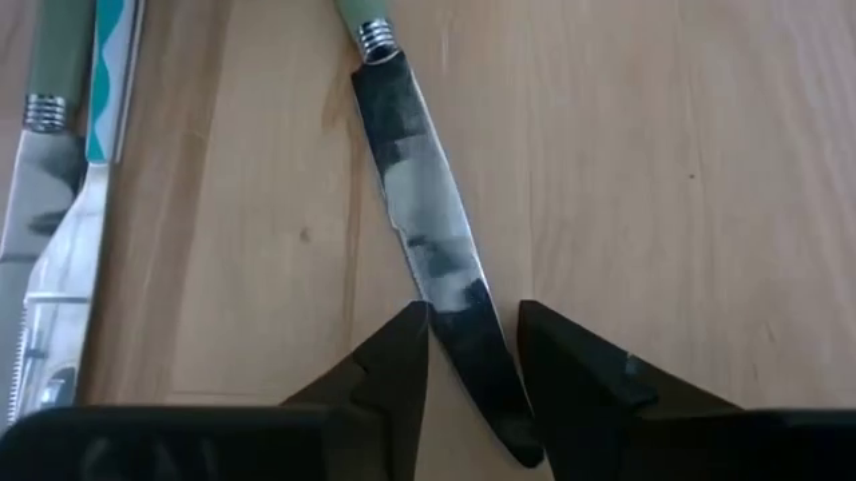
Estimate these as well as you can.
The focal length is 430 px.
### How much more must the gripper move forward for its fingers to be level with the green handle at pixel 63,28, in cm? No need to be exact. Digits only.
4

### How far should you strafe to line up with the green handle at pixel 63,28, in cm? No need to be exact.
11 to the left

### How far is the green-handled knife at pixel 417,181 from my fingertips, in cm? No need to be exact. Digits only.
4

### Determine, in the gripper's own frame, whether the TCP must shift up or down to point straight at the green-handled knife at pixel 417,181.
up

